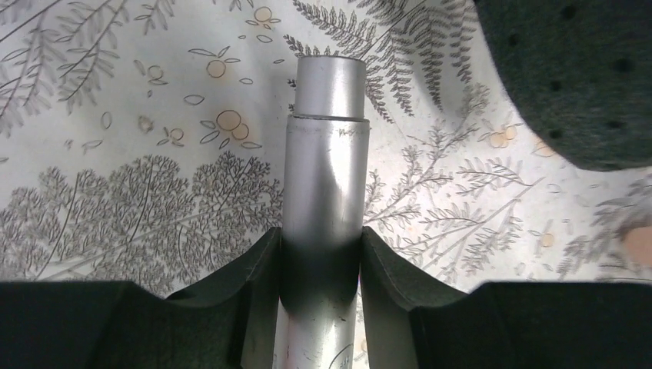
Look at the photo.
Please tell me whether the spot at pixel (306, 284) or the spot at pixel (347, 35) is farther from the camera. the spot at pixel (347, 35)
For this image, determine the depth of the spot at pixel (524, 271). 210 millimeters
The spot at pixel (566, 124) and the spot at pixel (423, 127): which one is nearer to the camera? the spot at pixel (566, 124)
